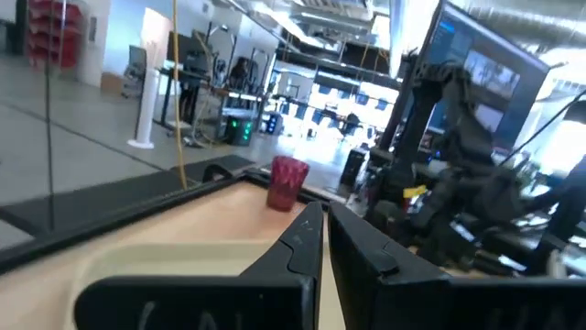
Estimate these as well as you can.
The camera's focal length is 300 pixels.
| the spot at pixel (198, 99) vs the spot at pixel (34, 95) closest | The spot at pixel (34, 95) |
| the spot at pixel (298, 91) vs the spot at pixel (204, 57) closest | The spot at pixel (204, 57) |
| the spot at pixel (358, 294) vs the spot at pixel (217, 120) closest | The spot at pixel (358, 294) |
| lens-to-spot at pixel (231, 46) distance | 525 cm |
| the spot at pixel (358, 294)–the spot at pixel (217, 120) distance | 518 cm |
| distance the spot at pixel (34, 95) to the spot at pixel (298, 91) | 388 cm |
